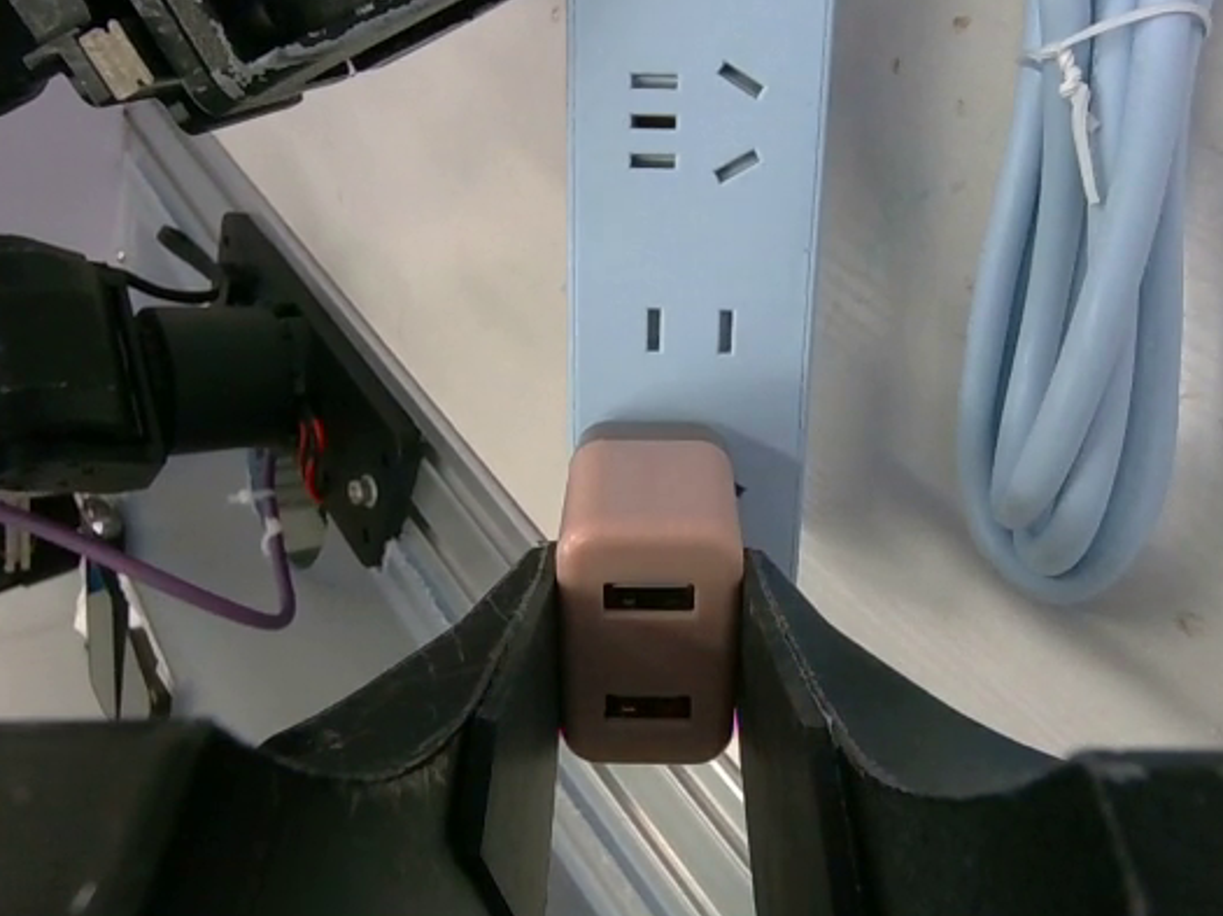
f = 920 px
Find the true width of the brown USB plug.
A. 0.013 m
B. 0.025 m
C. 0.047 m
B
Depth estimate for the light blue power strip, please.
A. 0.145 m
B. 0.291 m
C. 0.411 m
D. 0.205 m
A
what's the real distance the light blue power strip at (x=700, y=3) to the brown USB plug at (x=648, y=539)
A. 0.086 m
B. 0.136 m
A
